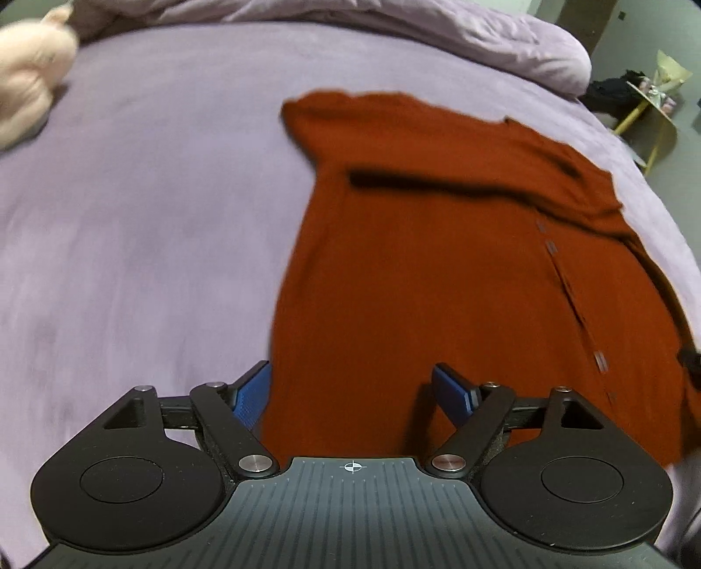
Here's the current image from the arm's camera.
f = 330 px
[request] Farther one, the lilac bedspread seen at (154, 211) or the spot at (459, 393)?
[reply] the lilac bedspread seen at (154, 211)
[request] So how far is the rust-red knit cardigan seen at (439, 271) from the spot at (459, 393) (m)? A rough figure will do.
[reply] approximately 0.11 m
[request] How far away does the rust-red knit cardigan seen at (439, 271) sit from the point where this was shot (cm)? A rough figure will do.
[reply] approximately 21 cm
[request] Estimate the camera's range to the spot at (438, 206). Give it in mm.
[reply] approximately 246 mm
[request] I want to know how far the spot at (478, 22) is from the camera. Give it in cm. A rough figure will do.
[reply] approximately 58 cm
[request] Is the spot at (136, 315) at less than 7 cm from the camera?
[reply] no
